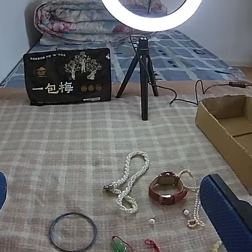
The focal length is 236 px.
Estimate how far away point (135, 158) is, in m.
0.46
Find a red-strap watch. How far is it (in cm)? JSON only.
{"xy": [167, 189], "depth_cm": 37.8}
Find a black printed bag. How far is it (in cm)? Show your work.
Pixel: (67, 78)
Endpoints: (24, 79), (111, 74)
Apparent span = √((111 - 24)² + (79 - 74)²) = 87 px
Real span ≈ 23.7 cm
Distance = focal length · real span / apparent span = 236 · 23.7 / 87 = 64.3 cm
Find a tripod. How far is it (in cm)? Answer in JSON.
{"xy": [143, 81], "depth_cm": 58.4}
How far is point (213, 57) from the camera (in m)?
1.11
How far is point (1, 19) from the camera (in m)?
0.84
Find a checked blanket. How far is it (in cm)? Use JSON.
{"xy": [31, 141], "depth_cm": 50.2}
